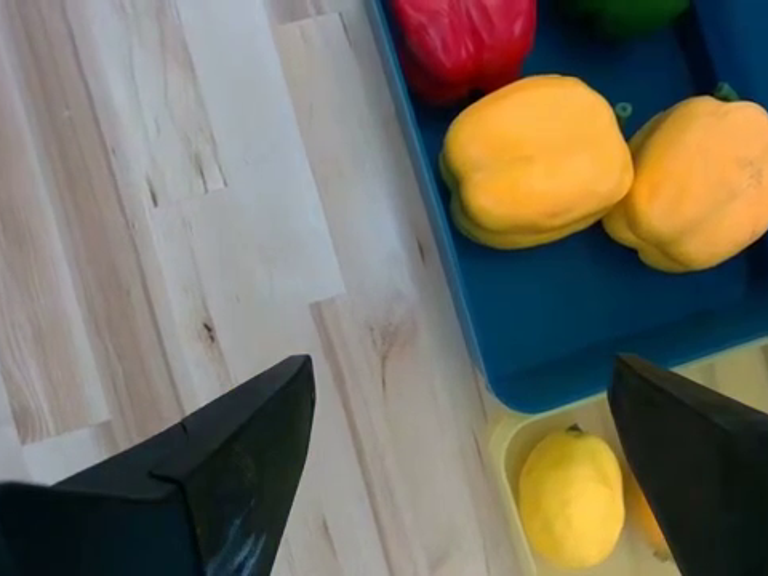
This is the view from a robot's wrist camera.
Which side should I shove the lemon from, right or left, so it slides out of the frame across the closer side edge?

left

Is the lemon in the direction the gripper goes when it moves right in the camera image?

yes

